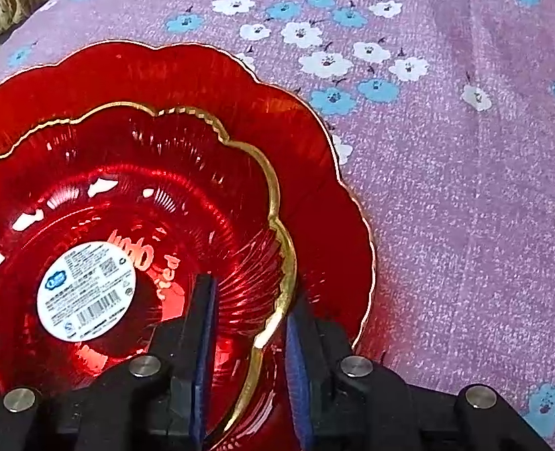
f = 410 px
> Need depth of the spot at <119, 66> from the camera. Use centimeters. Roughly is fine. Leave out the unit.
16
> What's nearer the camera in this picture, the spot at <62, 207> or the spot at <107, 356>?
spot at <107, 356>
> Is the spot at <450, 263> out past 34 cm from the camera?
no
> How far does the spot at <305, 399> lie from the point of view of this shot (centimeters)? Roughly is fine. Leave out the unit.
8
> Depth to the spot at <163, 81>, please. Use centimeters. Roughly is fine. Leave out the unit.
16
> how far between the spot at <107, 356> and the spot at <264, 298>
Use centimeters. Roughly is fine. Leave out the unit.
7
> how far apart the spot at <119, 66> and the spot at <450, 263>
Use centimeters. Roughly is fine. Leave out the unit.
16
